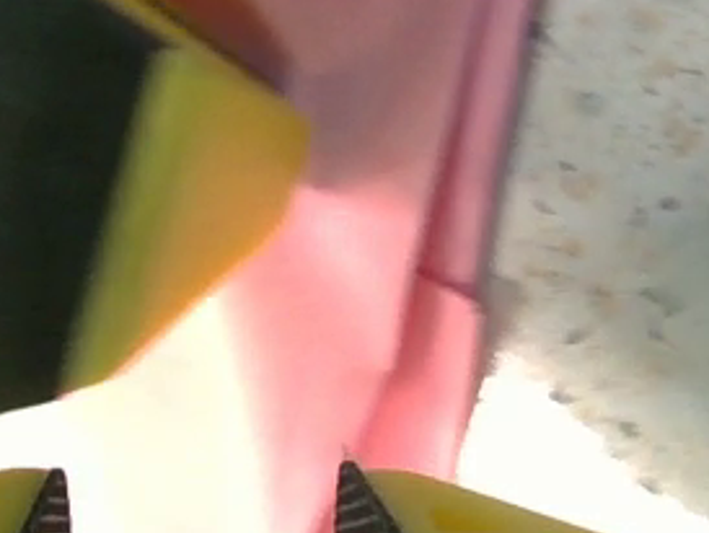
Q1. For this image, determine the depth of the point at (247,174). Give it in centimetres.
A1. Roughly 10.6 centimetres from the viewpoint.

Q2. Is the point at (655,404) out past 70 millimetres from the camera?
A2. yes

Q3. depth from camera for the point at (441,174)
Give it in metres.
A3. It's 0.124 metres away.

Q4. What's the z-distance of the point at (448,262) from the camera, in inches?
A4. Around 5.0 inches.

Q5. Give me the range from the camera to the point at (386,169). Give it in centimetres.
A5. That's 12.8 centimetres.

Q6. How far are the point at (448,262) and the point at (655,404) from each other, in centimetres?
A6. It comes to 2.7 centimetres.

